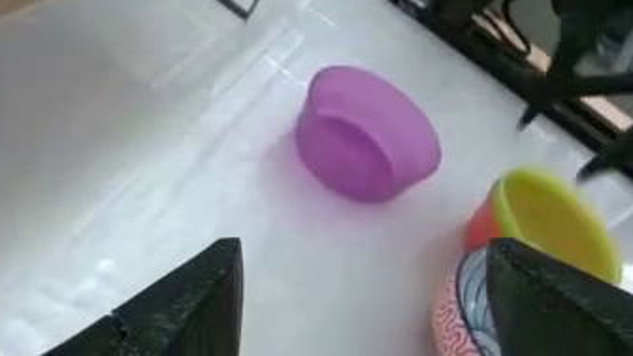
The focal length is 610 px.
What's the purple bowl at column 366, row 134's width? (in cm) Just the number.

11.2

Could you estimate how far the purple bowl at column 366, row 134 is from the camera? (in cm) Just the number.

48.4

